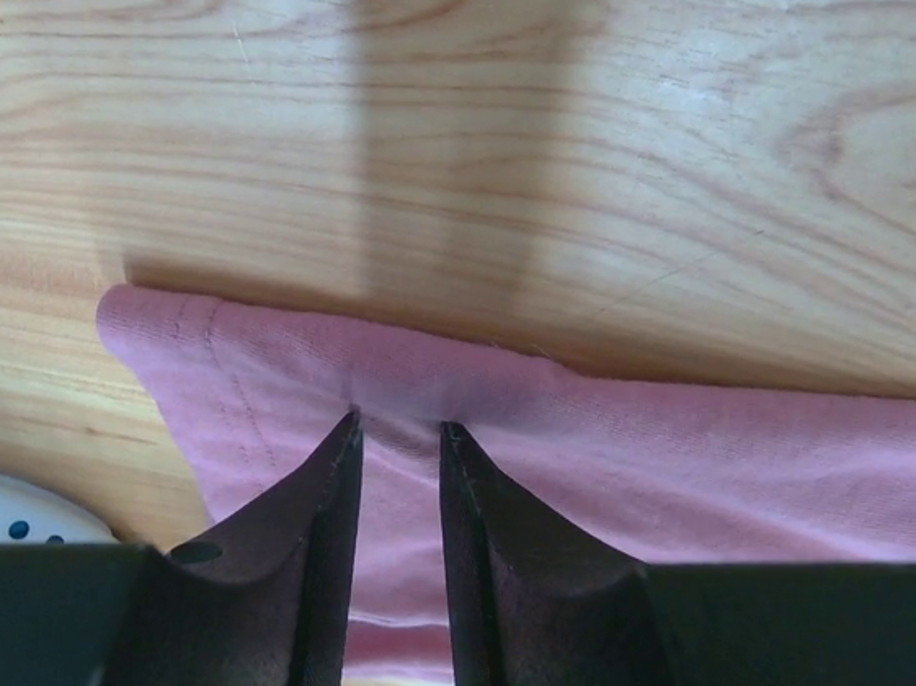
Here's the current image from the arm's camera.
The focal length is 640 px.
L/R of the pink cloth at (681, 472) w.r.t. gripper = right
depth reading for the pink cloth at (681, 472) = 136mm
